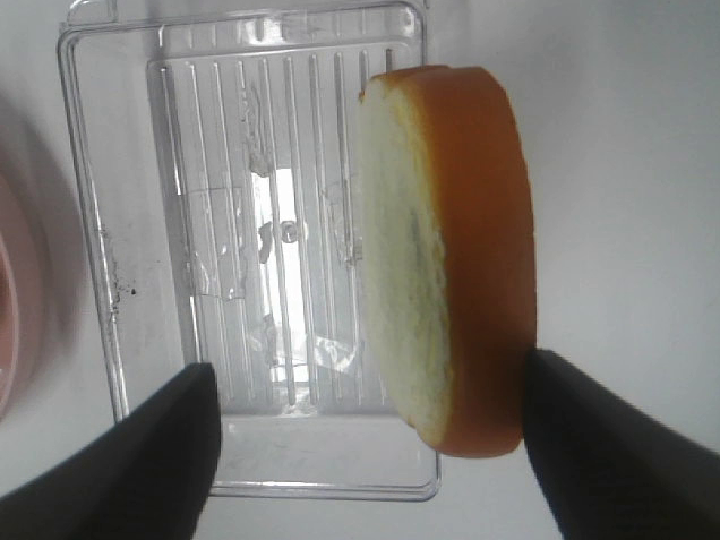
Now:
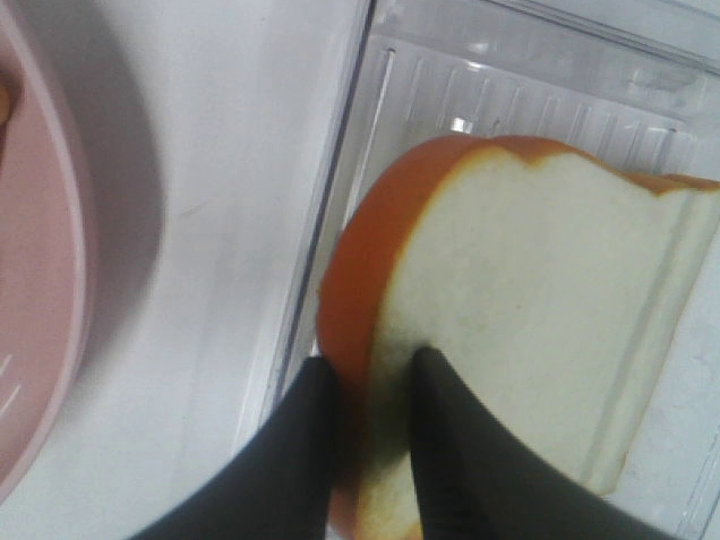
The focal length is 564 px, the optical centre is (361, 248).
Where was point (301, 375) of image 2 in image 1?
on the gripper
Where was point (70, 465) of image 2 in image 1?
[87, 380]
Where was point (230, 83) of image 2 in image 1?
[92, 120]
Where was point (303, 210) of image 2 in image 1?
[161, 186]
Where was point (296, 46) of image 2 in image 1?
[119, 85]
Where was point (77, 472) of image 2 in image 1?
[92, 384]
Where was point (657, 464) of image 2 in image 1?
hidden
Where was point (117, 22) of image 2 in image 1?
[25, 107]
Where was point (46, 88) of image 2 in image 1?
out of view
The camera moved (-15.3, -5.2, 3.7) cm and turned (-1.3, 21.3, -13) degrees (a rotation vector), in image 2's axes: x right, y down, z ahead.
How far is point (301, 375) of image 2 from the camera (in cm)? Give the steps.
Match in image 1: it moves with the camera, so can't triangulate
Depth ~ 10.6 cm
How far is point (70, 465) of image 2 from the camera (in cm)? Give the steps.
Match in image 1: (87, 380)
Lens distortion: small
Without the rotation = (87, 380) rotated by (1.3, -21.3, 13) degrees = (-278, 293)
Disparity in x = -278 - 70 = -348 px
Pixels from centre = -278 - 361 = -639 px
Depth = (focal length * move right - pixels from centre * move ahead) / disparity = (564 * (-15.3) - (-639) * 3.7) / (-348) = (-8629.2 - (-2364.3)) / (-348) = -6264.9 / (-348) = 18.0 cm
